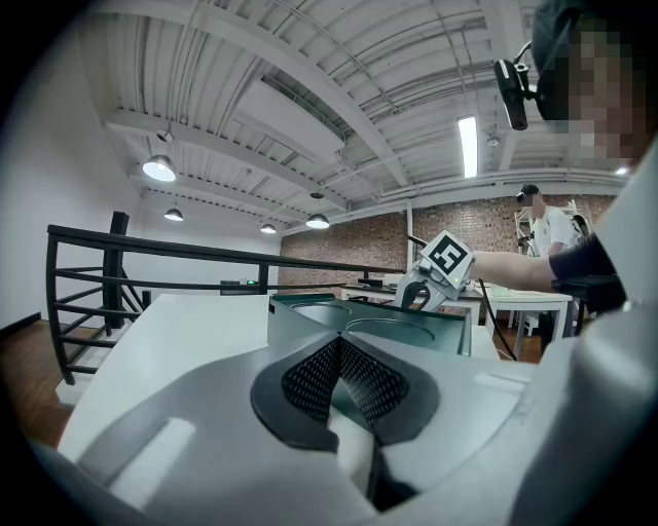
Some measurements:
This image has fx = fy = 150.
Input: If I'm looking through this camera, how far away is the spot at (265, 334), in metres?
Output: roughly 0.307 m
